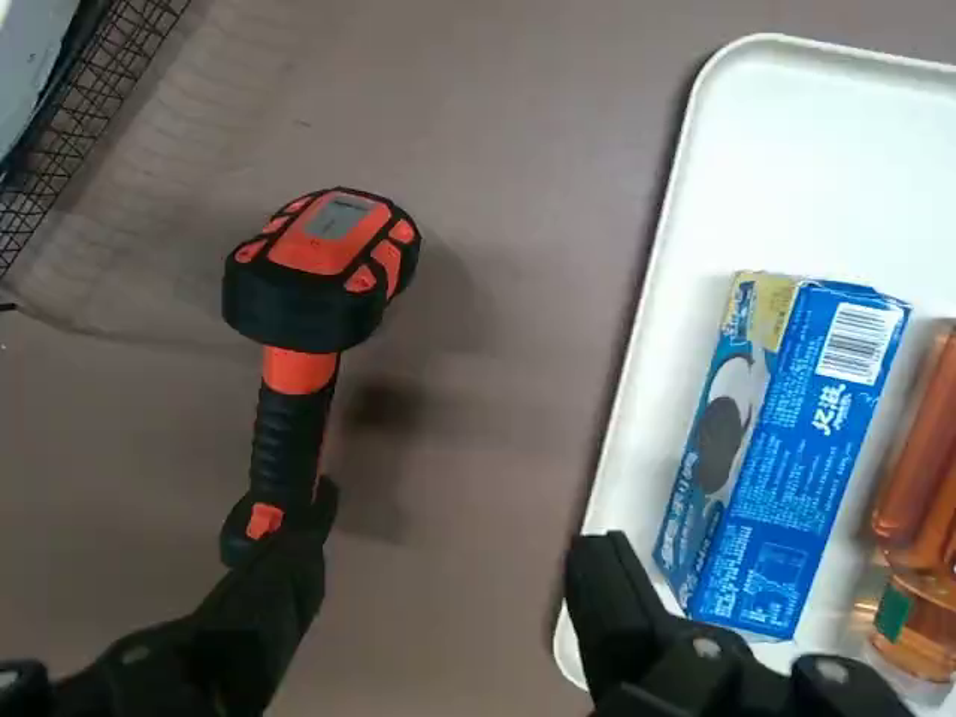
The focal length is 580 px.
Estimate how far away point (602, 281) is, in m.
0.313
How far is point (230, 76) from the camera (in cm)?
30.3
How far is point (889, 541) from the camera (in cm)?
31.4
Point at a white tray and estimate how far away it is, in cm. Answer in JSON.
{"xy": [814, 171], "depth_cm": 29.3}
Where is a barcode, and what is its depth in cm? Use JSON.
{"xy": [861, 329], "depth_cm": 25.4}
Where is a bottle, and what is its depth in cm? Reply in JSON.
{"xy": [914, 516], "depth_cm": 30.2}
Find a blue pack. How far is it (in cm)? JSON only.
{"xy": [804, 351], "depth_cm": 25.9}
